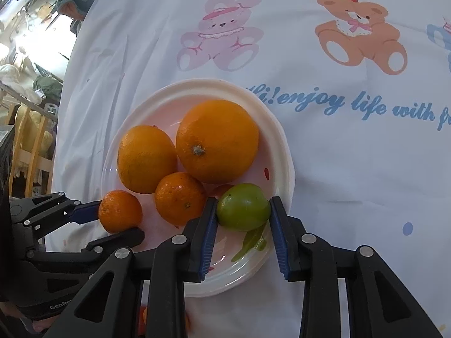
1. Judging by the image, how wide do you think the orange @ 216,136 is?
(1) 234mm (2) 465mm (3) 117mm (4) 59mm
4
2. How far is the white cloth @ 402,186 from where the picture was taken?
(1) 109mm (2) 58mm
1
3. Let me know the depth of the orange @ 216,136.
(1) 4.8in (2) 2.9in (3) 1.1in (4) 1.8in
1
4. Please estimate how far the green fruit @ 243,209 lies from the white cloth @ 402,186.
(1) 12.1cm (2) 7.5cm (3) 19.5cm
1
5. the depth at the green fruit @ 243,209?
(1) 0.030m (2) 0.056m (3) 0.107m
3
